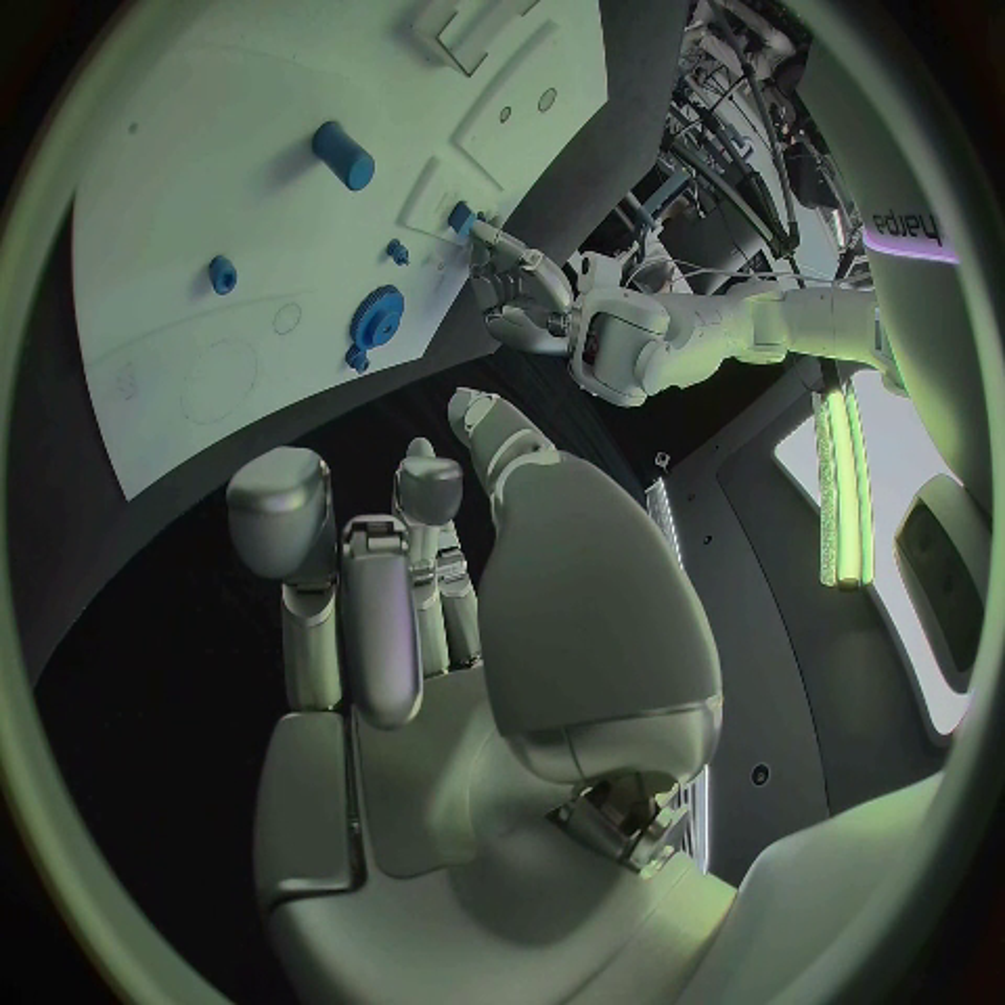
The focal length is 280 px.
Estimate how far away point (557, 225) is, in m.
0.42
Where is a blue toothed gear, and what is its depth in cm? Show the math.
Location: (375, 323)
Edge pixels: (346, 357), (398, 292)
Size in the image = sqrt((398 - 346)^2 + (357 - 292)^2) = 83 px
Actual size ≈ 7.8 cm
Depth = focal length * actual size / size in the image = 280 * 7.8 / 83 = 26.3 cm
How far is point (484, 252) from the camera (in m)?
0.27
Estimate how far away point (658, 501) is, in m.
2.67
